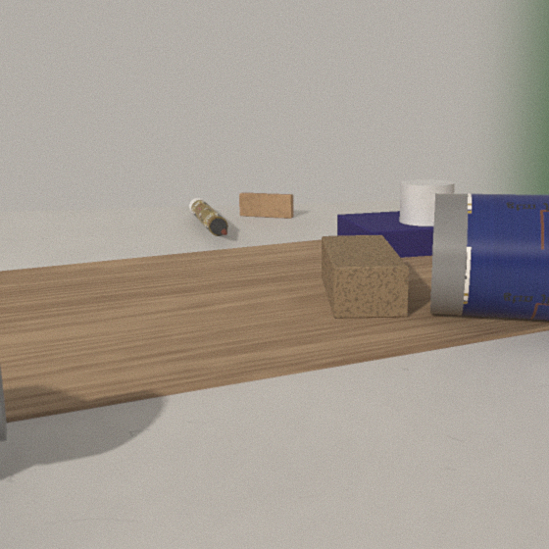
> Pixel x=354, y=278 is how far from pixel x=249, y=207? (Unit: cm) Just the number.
32.4
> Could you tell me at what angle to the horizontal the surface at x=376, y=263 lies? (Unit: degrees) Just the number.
2
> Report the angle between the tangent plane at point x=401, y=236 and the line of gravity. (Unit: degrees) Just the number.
0
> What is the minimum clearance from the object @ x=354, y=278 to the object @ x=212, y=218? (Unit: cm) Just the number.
13.2
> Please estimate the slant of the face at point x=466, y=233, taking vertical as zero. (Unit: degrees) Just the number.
32
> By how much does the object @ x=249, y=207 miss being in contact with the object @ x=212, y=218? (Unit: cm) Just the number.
2.8
